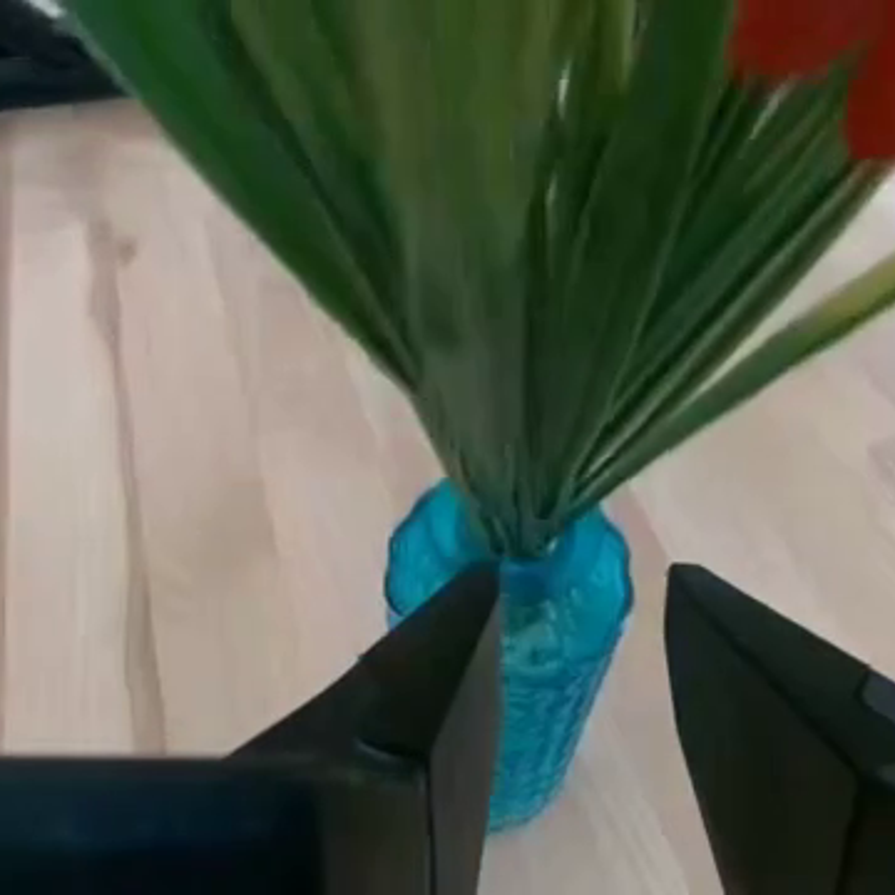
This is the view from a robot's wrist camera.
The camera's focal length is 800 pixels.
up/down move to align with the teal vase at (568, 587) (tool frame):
down 0.026 m
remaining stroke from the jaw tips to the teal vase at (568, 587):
0.044 m
